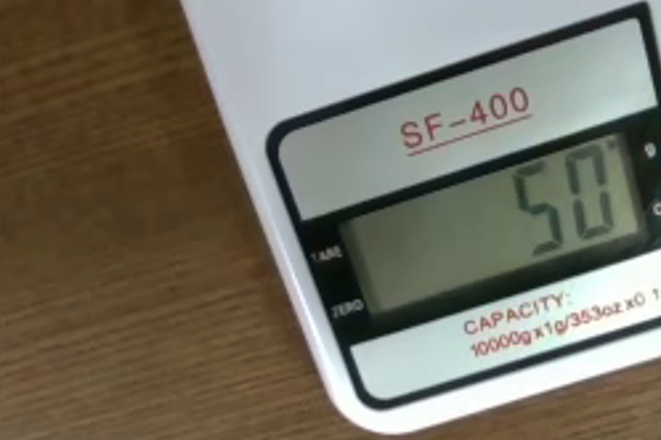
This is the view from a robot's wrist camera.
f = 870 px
Query: What is the longest dimension of the display, in cm? Round it. Digits only.
Result: 5
Query: So how far away from us is the scale in this picture, in cm? Round it. Digits only.
Result: 15
Query: is the display thinner than 4 centimeters across
Return a boolean.
Result: true
